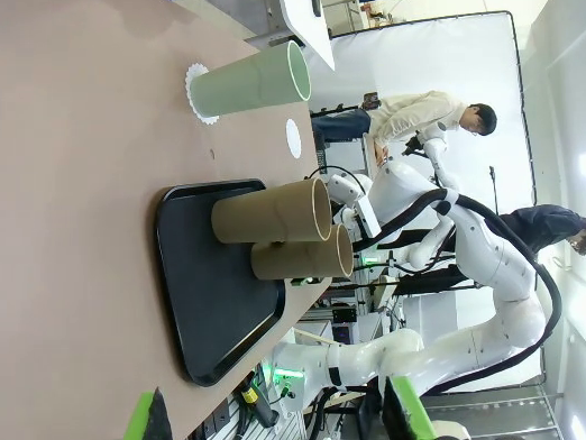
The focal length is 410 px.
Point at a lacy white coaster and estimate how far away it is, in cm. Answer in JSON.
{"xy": [197, 69], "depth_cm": 56.8}
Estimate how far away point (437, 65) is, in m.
2.995
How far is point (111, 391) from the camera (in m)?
0.368
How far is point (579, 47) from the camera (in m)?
2.412
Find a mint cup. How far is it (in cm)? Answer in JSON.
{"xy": [274, 76], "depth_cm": 49.7}
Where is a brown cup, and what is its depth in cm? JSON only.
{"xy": [291, 212], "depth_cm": 51.9}
